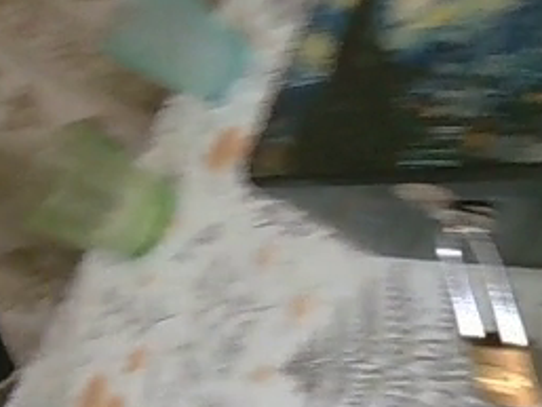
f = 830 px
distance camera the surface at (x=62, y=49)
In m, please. 0.771 m.
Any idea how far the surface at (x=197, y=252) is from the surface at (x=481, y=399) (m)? 0.282 m.
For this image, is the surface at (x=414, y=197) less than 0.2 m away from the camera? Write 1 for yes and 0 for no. 0
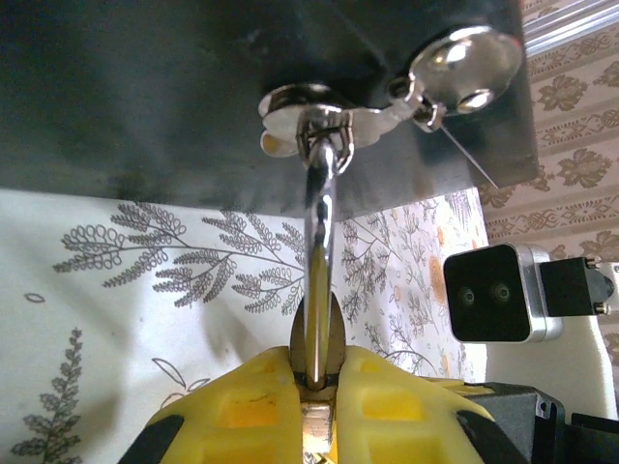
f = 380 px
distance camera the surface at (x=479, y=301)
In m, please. 0.167 m.
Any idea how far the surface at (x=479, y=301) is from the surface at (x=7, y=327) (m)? 0.164 m.
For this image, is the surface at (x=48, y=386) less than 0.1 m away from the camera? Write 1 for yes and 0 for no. 1
